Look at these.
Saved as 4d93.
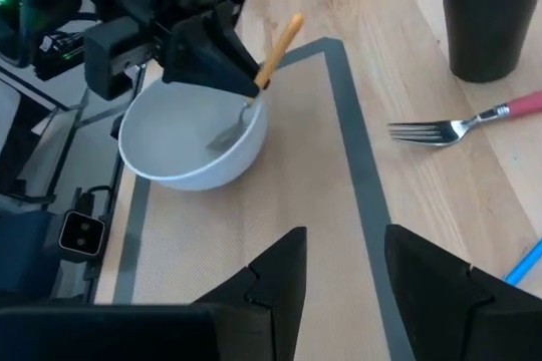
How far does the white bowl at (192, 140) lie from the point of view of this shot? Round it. Roughly 15 in
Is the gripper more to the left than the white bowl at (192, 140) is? No
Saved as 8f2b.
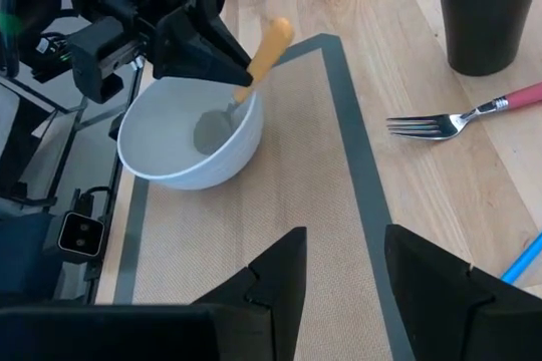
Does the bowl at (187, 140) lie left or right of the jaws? Left
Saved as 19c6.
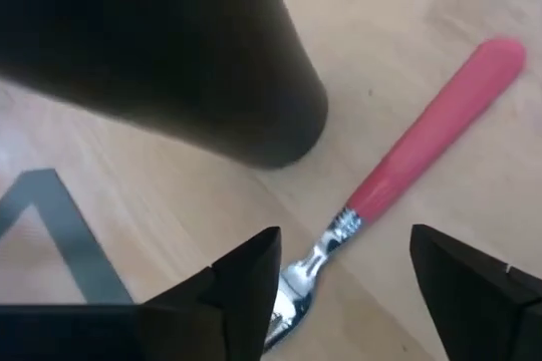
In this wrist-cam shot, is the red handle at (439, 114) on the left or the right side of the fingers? Right
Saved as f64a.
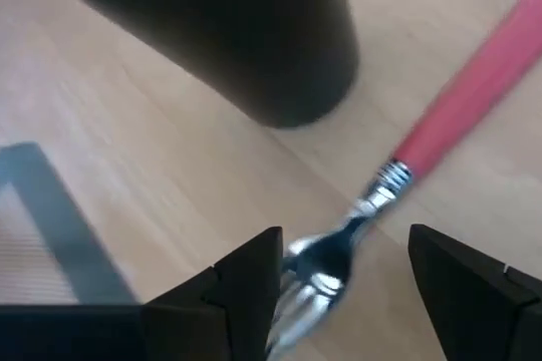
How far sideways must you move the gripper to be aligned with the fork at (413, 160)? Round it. Right 1 in
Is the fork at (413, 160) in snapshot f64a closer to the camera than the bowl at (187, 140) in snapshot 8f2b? Yes
